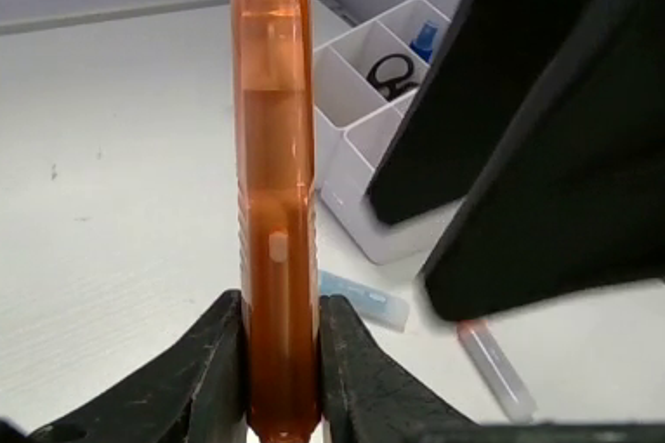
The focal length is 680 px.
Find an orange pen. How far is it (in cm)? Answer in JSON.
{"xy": [269, 4], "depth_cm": 10.1}
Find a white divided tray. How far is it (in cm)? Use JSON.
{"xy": [355, 119], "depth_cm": 60.1}
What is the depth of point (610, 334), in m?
0.59
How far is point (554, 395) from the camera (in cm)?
52.3
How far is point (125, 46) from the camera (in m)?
0.68
